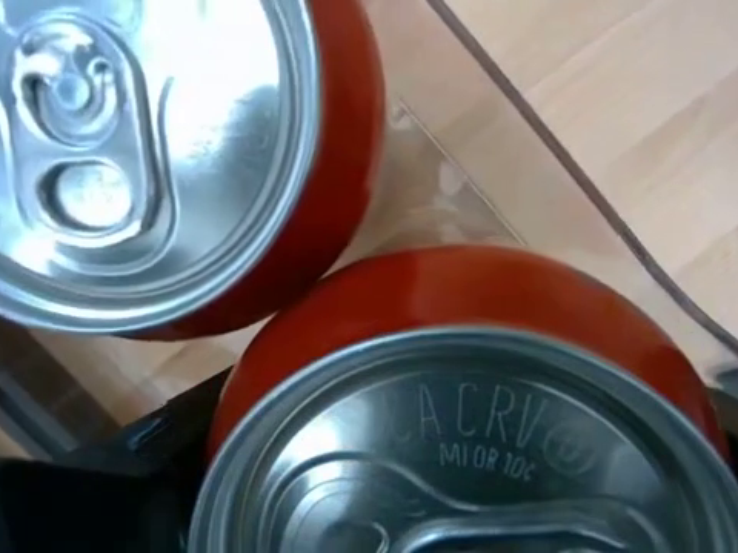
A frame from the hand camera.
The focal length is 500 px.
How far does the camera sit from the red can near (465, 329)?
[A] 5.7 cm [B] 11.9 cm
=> A
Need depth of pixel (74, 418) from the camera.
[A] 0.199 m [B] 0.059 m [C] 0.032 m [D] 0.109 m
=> A
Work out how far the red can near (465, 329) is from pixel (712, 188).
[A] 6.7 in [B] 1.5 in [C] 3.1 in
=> A
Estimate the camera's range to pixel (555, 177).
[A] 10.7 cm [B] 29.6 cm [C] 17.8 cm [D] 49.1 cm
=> C
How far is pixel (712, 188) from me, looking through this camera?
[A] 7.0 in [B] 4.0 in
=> A
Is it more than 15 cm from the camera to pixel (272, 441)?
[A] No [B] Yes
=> A
